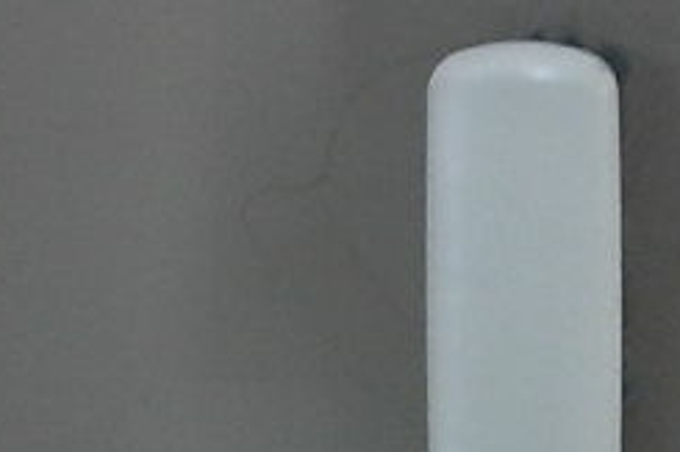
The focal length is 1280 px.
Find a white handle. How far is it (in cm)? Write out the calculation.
Pixel: (523, 115)
Endpoints: (431, 431), (617, 431)
Span in the image = 617 - 431 = 186 px
True span ≈ 3.7 cm
Distance from the camera = focal length × true span / span in the image = 1280 × 3.7 / 186 = 25.5 cm
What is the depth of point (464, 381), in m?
0.252
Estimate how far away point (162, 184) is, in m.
0.313
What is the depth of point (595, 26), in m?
0.294
